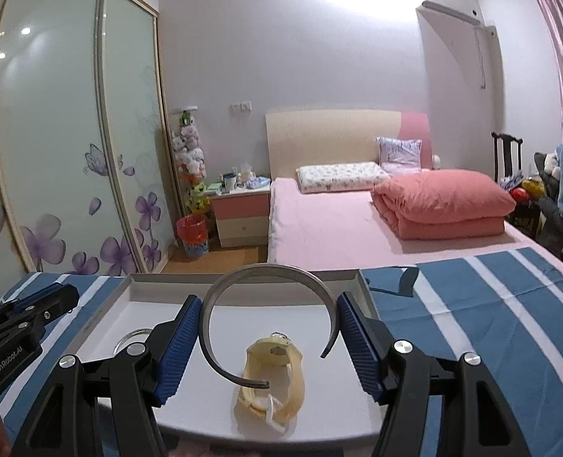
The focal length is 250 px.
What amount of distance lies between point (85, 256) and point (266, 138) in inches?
65.09

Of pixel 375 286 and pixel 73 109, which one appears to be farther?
pixel 73 109

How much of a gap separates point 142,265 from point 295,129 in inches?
62.10

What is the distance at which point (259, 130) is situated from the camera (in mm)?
2049

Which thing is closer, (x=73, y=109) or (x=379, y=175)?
(x=73, y=109)

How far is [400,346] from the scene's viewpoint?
0.070 m

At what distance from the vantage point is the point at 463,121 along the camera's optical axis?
1.943 m

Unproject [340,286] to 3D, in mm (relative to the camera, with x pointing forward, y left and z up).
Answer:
(309, -75, -73)

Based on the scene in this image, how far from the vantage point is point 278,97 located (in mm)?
1941

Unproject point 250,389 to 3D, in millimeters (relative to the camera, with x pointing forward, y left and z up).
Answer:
(179, 24, -133)

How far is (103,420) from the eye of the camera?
0.142 meters

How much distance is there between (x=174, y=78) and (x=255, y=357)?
237.4 centimetres

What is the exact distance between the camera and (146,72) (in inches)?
62.42

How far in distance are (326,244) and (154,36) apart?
229.7cm

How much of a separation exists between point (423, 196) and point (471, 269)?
76.0 centimetres

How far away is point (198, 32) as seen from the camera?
5.482 ft

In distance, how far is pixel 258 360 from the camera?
0.680 feet

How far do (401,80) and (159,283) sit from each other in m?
2.450

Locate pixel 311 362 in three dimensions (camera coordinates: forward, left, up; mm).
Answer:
(223, -31, -130)

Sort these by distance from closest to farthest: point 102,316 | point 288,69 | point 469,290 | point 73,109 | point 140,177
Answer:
point 102,316 → point 469,290 → point 73,109 → point 140,177 → point 288,69

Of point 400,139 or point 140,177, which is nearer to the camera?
point 140,177

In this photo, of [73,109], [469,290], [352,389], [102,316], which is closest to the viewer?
[352,389]

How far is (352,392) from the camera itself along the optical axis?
18.4 centimetres
